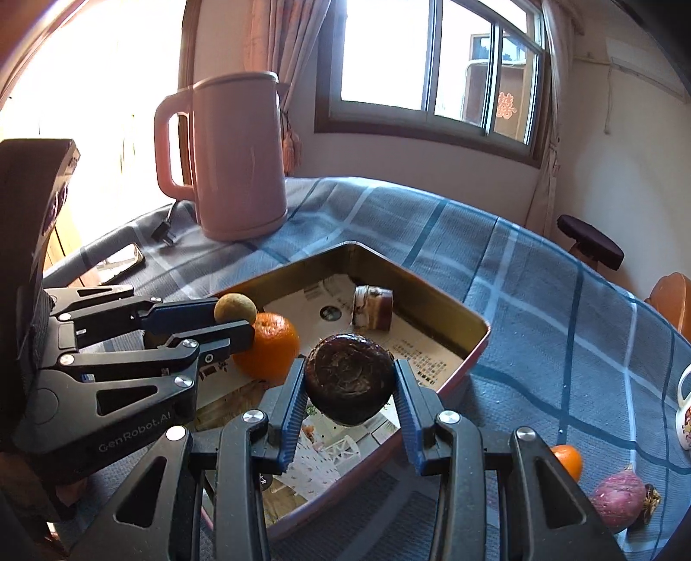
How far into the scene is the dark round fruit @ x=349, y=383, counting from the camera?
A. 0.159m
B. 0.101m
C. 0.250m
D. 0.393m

B.

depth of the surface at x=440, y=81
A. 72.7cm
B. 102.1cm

B.

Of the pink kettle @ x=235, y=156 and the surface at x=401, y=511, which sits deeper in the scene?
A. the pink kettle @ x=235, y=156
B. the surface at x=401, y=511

A.

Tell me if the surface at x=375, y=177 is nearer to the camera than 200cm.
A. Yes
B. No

A.

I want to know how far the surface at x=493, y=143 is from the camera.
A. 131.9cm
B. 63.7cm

A.

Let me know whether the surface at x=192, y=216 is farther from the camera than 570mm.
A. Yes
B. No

B.

